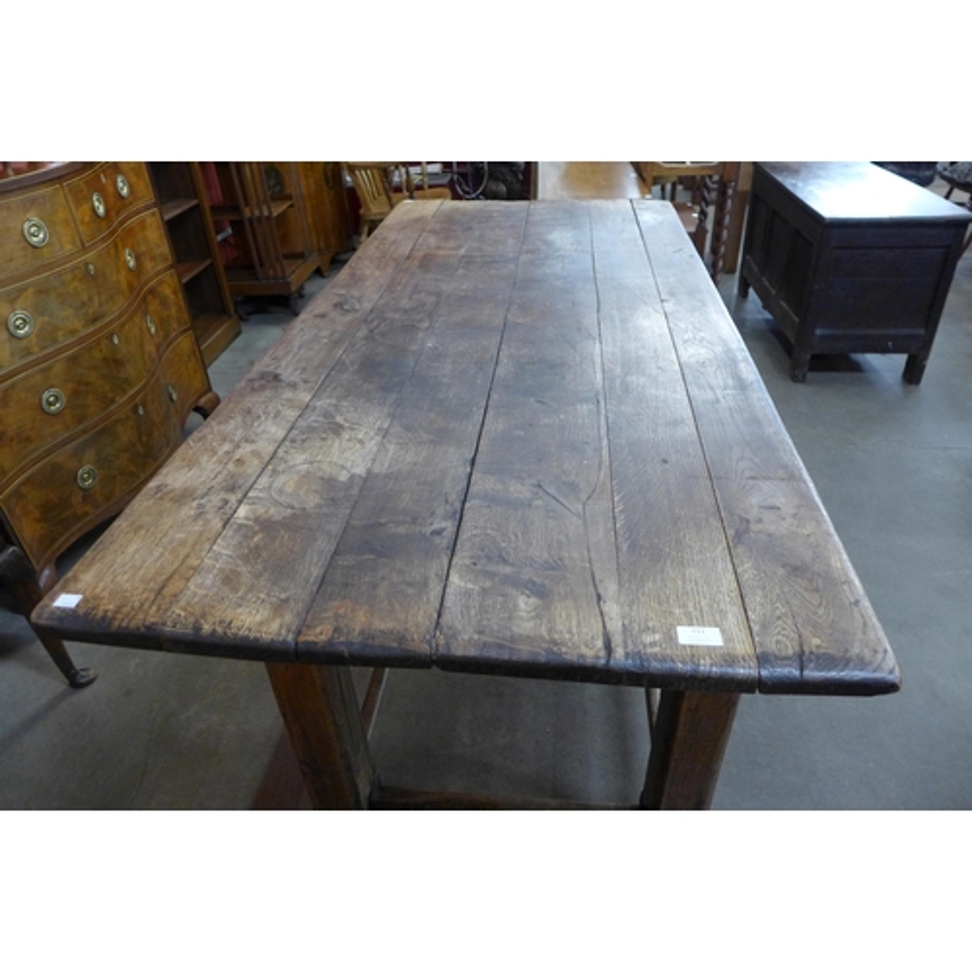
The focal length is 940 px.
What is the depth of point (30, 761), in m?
1.578
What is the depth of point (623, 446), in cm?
126.1
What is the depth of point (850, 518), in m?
2.001
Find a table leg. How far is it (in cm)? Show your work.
Location: (325, 733)
Endpoints: (300, 665), (354, 809)
Apparent size = √((354 − 300)² + (809 − 665)²) = 154 px
Physical size ≈ 21.0 cm
Depth = focal length × physical size ÷ apparent size = 940 × 21.0 ÷ 154 = 128.2 cm
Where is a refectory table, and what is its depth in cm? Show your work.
Location: (494, 498)
Endpoints: (121, 516), (815, 492)
Apparent size = √((815 − 121)² + (516 − 492)²) = 694 px
Physical size ≈ 89.0 cm
Depth = focal length × physical size ÷ apparent size = 940 × 89.0 ÷ 694 = 120.5 cm
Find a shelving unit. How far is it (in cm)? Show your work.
Location: (195, 253)
Endpoints: (172, 162), (218, 356)
Apparent size = √((218 − 172)² + (356 − 162)²) = 199 px
Physical size ≈ 57.7 cm
Depth = focal length × physical size ÷ apparent size = 940 × 57.7 ÷ 199 = 272.6 cm
